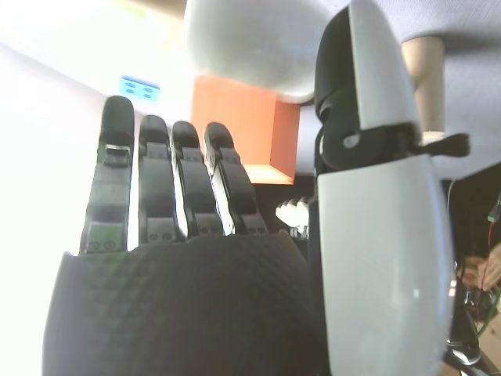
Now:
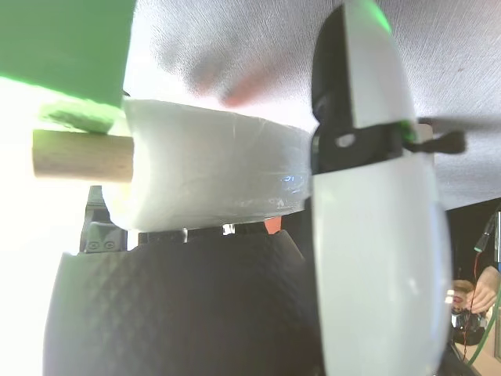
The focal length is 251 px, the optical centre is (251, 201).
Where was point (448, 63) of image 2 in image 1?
out of view
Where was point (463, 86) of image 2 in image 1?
out of view
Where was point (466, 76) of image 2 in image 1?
out of view
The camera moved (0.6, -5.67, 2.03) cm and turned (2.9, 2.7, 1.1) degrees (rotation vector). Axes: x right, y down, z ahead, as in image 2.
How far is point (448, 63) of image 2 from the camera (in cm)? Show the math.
Match in image 1: out of view, so can't triangulate
Depth by eye ≈ 11.1 cm
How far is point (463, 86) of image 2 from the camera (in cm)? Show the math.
Match in image 1: out of view, so can't triangulate
Depth by eye ≈ 12.5 cm
